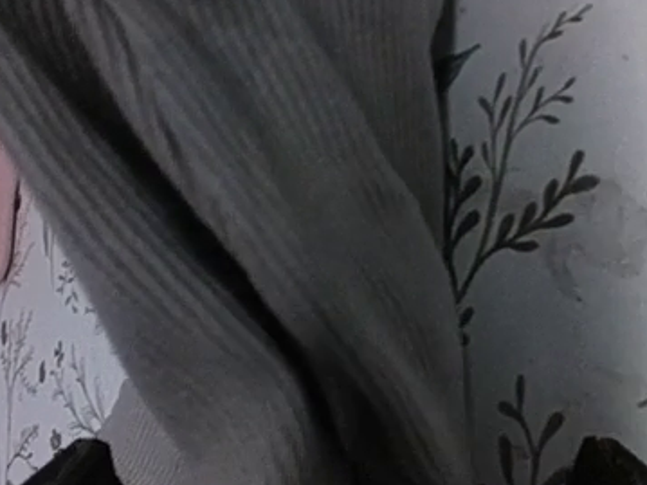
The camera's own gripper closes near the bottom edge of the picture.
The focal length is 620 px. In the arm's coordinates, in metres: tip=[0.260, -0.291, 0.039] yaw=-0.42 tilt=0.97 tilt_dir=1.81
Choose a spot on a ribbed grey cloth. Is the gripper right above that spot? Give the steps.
Ribbed grey cloth: pixel (206, 94)
Where the gripper would land: (456, 447)
Error right in the picture ~ 0.018 m, ignoring height (the point only appears left of the landing spot because of the viewpoint)
Error up in the picture ~ 0.050 m
Picture right, in the arm's axes = (cos(yaw), sin(yaw)) = (cos(-0.42), sin(-0.42)) = (0.913, -0.408)
Picture up, in the arm's axes = (-sin(yaw), cos(yaw)) = (0.408, 0.913)
Move = error right * picture right + error up * picture up = 0.018 * (0.913, -0.408) + 0.050 * (0.408, 0.913) = (0.037, 0.038) m
Target = tip + move = (0.260, -0.291) + (0.037, 0.038) = (0.297, -0.253) m
Distance to move = sqrt(0.037**2 + 0.038**2) = 0.053 m
Lined up (within 0.02 m)? 0.053 >= 0.02, so no
